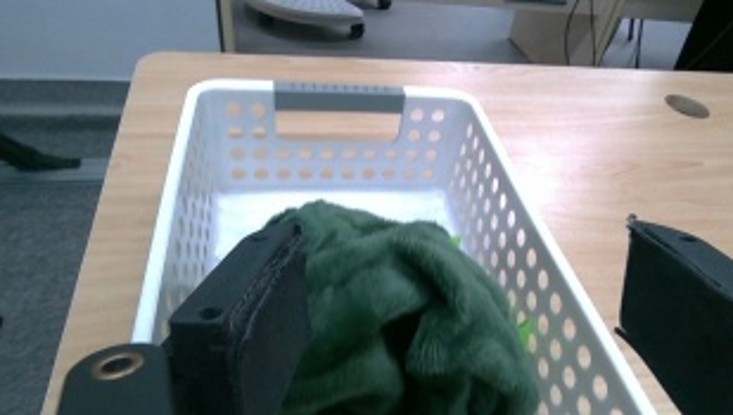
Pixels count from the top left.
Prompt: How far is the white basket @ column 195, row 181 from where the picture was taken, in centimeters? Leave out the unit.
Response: 27.6

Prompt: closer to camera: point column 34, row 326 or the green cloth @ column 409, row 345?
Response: green cloth @ column 409, row 345

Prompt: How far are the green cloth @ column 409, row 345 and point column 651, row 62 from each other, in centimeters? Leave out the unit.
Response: 189.6

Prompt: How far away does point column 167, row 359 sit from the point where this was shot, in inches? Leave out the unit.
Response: 2.7

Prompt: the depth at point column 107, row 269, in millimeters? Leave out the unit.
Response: 290

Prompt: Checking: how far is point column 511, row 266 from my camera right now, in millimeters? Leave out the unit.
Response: 261

